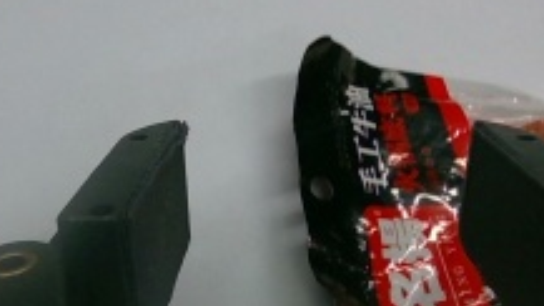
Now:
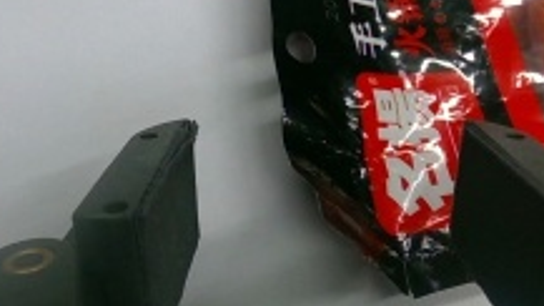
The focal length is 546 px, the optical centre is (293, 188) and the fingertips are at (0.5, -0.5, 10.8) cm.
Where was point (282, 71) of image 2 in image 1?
[306, 206]
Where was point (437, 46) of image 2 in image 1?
[427, 184]
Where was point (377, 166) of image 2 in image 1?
[382, 279]
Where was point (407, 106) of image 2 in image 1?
[405, 232]
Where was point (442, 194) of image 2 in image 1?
[434, 300]
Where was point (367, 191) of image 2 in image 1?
[374, 299]
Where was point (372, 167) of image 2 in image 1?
[378, 280]
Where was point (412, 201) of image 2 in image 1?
out of view
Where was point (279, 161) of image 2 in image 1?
[306, 276]
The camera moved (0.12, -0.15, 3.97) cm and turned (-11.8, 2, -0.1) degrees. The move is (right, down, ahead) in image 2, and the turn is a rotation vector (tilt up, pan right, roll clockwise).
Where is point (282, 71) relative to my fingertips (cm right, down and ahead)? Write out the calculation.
In image 1: (306, 206)
Lens distortion: small
Corrected for the turn = (306, 206) rotated by (11.8, -2, 0.1) degrees = (287, 93)
Disparity in y = 93 - 71 = 22 px
Pixels from centre = 93 - 188 = -95 px
Depth = (focal length * move down - pixels from centre * move ahead) / disparity = (546 * (-0.15) - (-95) * 3.97) / 22 = (-81.9 - (-377.15)) / 22 = 295.25 / 22 = 13.4 cm
Right of the camera = (x - centre x) * depth / focal length = (282 - 293) * 13.4 / 546 = -0.3 cm
Down from the camera = (y - centre y) * depth / focal length = (71 - 188) * 13.4 / 546 = -2.9 cm
From the fingertips = (right, down, depth) - fingertips = (-0.3, -2.9, 13.4) - (0.5, -0.5, 10.8) = (-0.8, -2.4, 2.6) cm
Between the fingers? no
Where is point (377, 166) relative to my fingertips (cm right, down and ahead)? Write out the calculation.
In image 1: (382, 279)
Lens distortion: small, but the shift is too small to rely on once the turn is undone
Estimated depth ~ 12.0 cm
Right of the camera = (x - centre x) * depth / focal length = (377 - 293) * 12.0 / 546 = 1.8 cm
Down from the camera = (y - centre y) * depth / focal length = (166 - 188) * 12.0 / 546 = -0.5 cm
From the fingertips = (right, down, depth) - fingertips = (1.8, -0.5, 12.0) - (0.5, -0.5, 10.8) = (1.3, 0.0, 1.2) cm
Between the fingers? maybe
